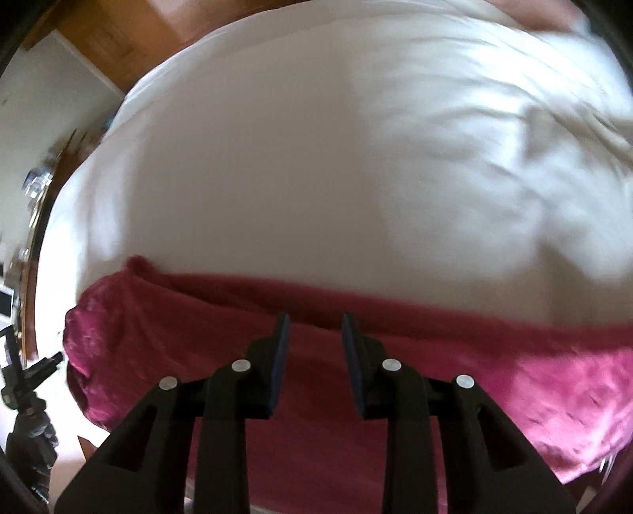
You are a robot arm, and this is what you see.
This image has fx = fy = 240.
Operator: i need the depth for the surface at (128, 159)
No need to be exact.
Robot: The depth is 31 centimeters.
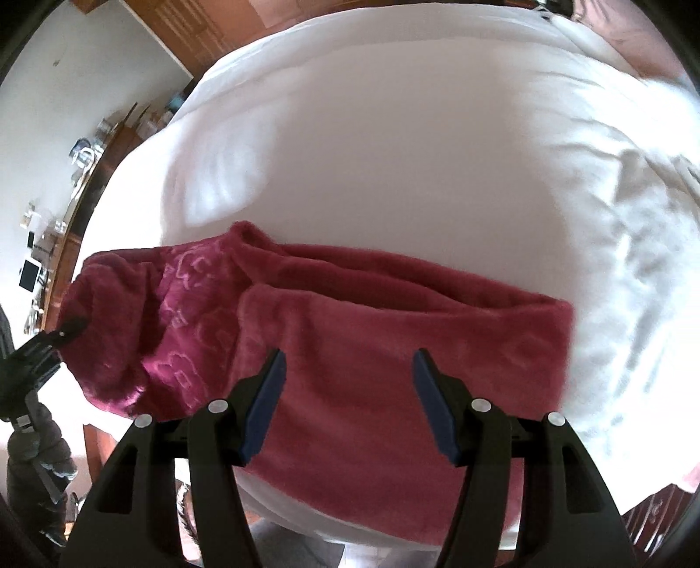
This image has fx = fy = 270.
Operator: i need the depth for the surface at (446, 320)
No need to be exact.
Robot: The depth is 18 centimeters.
